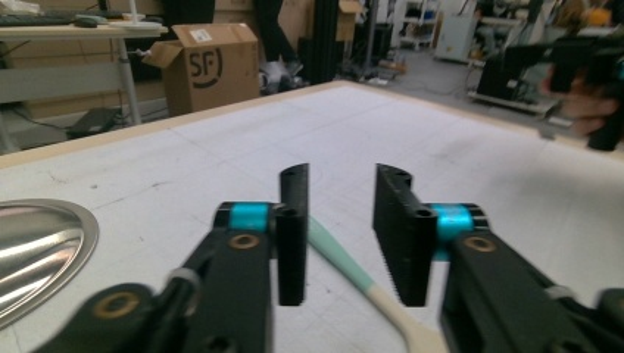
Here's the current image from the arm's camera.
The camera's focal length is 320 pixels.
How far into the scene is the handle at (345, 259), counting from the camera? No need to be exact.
Roughly 236 mm from the viewpoint.
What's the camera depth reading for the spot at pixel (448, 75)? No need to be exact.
4064 mm, roughly.
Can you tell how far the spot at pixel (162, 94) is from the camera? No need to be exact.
Estimated at 2550 mm.
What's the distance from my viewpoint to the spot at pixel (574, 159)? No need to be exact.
Around 434 mm.
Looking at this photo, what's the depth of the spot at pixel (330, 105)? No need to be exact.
Roughly 575 mm from the viewpoint.
